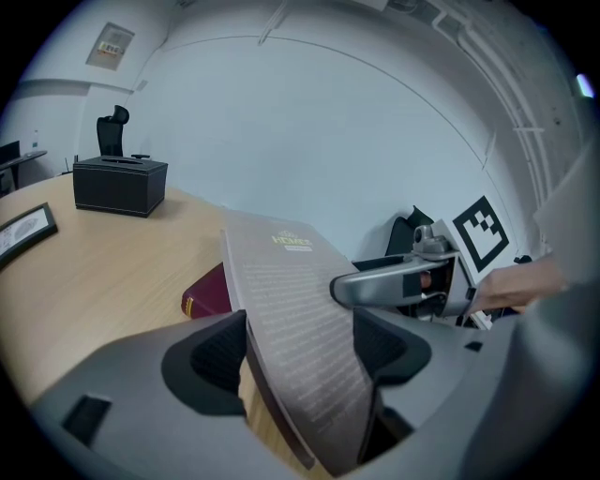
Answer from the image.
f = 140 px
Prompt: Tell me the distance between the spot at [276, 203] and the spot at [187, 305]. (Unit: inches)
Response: roughly 45.8 in

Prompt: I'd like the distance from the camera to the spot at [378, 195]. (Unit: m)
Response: roughly 1.085 m

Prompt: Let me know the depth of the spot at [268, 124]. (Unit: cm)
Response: roughly 93.7 cm

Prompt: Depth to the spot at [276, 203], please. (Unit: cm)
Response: roughly 119.9 cm

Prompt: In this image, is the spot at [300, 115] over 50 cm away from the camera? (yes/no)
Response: yes

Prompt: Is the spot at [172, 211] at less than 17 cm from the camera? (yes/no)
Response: no

